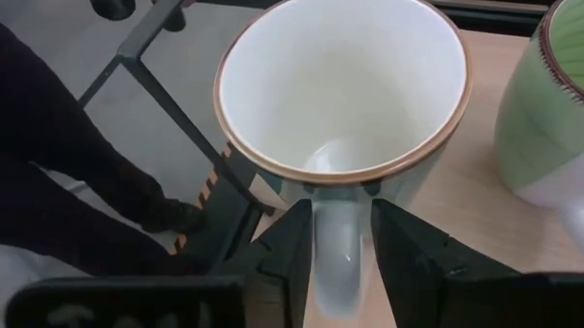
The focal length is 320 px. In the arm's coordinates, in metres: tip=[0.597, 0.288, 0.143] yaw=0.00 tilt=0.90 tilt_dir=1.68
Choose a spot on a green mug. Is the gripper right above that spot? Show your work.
Green mug: pixel (570, 105)
Going straight down, the gripper lands at: (341, 208)
Error right in the picture ≈ 0.088 m
Error up in the picture ≈ 0.036 m
Picture right, in the arm's axes = (cos(yaw), sin(yaw)) = (cos(0.00), sin(0.00)) = (1.000, 0.000)
Picture up, in the arm's axes = (-sin(yaw), cos(yaw)) = (0.000, 1.000)
Move = error right · picture right + error up · picture up = 0.088 · (1.000, 0.000) + 0.036 · (0.000, 1.000) = (0.088, 0.036) m
New position = tip + move = (0.597, 0.288) + (0.088, 0.036) = (0.685, 0.324) m
Length of the move = √(0.088² + 0.036²) = 0.095 m
Lined up (within 0.02 m)? 0.095 ≥ 0.02, so no
